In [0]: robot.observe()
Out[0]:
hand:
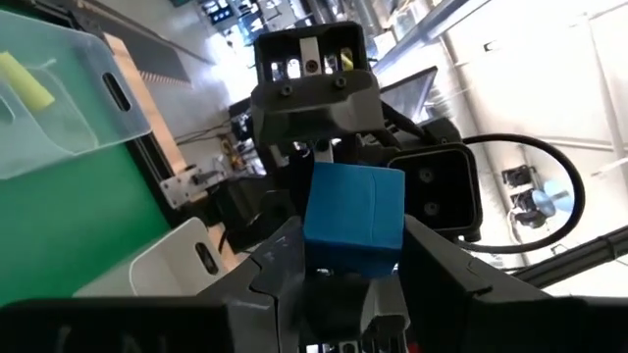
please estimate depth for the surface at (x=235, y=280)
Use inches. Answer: 2.5
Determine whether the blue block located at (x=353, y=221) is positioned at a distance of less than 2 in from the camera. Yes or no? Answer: No.
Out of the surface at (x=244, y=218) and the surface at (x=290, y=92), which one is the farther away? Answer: surface at (x=244, y=218)
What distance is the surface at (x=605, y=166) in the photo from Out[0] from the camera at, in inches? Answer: 100.4
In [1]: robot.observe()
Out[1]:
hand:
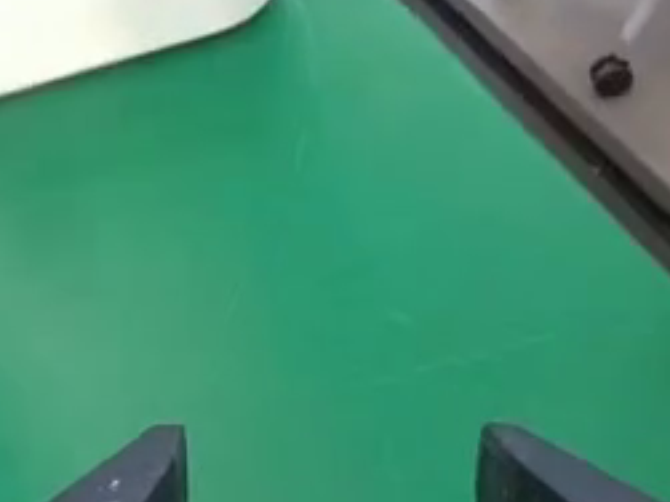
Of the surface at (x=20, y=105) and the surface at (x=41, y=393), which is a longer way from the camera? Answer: surface at (x=20, y=105)
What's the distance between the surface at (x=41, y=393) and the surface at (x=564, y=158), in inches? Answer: 6.0
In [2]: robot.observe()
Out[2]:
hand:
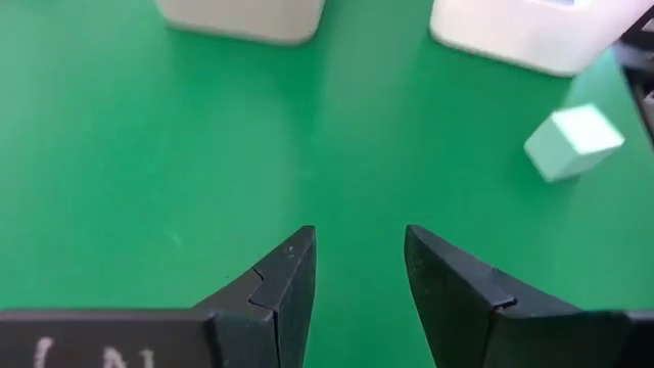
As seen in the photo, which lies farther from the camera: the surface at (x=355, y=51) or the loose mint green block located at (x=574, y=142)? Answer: surface at (x=355, y=51)
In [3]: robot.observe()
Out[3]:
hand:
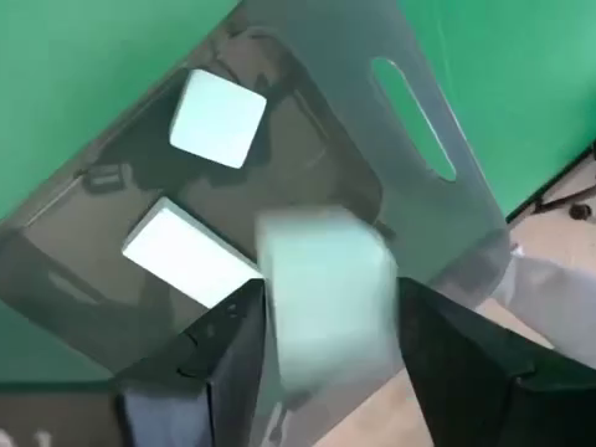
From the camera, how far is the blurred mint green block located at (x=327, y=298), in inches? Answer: 3.7
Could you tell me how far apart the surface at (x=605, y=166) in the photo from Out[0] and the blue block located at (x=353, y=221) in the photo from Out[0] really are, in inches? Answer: 133.4
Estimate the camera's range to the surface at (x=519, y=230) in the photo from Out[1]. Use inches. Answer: 8.9
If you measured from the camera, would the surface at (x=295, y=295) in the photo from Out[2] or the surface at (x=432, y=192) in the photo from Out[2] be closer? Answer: surface at (x=295, y=295) in the photo from Out[2]
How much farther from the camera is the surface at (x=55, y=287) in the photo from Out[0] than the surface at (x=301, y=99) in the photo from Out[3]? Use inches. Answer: 4.3
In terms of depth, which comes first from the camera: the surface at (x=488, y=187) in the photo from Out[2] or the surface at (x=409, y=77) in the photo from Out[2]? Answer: surface at (x=488, y=187) in the photo from Out[2]
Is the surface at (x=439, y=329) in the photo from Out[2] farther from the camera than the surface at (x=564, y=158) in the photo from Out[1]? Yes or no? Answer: No.
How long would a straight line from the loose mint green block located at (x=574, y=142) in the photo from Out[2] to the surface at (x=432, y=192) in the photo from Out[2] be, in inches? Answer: 3.1
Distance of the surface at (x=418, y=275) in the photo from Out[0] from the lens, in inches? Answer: 3.2
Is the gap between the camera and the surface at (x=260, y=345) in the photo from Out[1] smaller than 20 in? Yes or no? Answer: Yes.
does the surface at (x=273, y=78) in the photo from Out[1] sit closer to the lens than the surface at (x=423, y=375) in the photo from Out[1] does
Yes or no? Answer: No.
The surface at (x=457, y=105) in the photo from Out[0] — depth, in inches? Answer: 152.4
